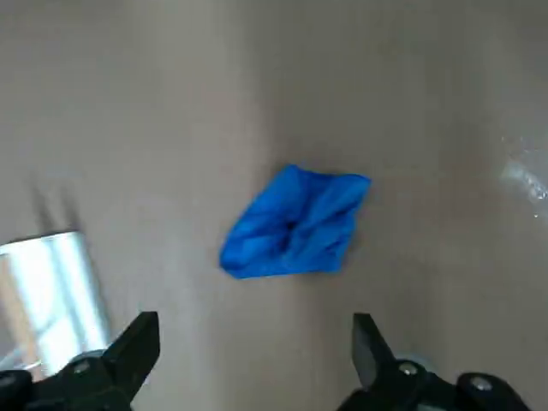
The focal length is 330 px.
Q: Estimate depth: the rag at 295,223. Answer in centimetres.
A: approx. 43.8 centimetres
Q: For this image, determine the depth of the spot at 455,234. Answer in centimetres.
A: approx. 45.6 centimetres
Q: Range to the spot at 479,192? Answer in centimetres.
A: approx. 44.8 centimetres
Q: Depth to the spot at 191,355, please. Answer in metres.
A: approx. 0.462 metres
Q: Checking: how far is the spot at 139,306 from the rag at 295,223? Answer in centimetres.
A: approx. 24.0 centimetres
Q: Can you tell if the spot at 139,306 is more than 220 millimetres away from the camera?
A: yes
